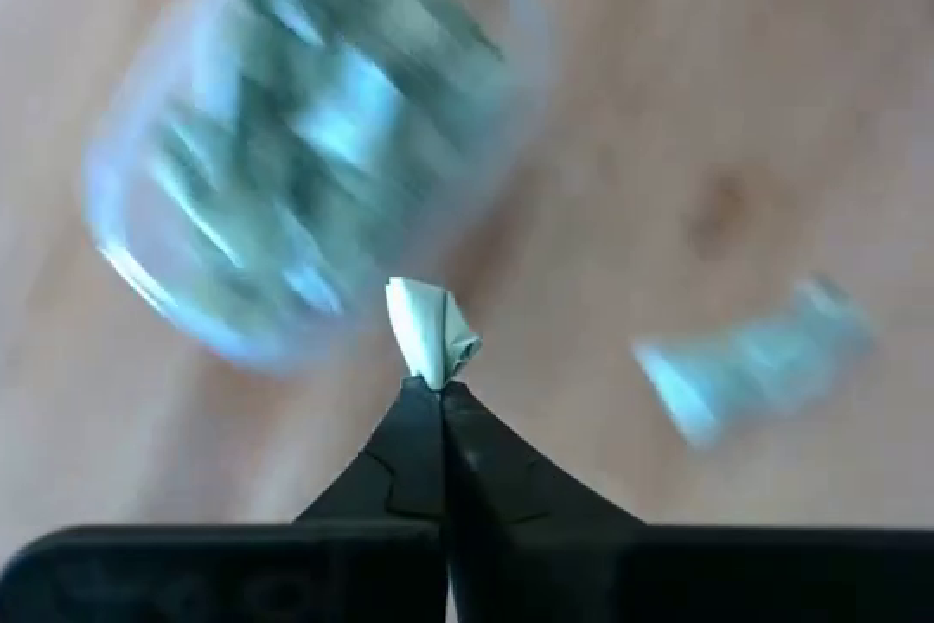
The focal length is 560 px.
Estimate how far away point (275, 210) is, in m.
0.18
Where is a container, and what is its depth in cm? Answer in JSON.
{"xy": [265, 282], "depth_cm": 17.9}
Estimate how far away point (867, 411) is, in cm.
21.6
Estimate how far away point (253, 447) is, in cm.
21.8
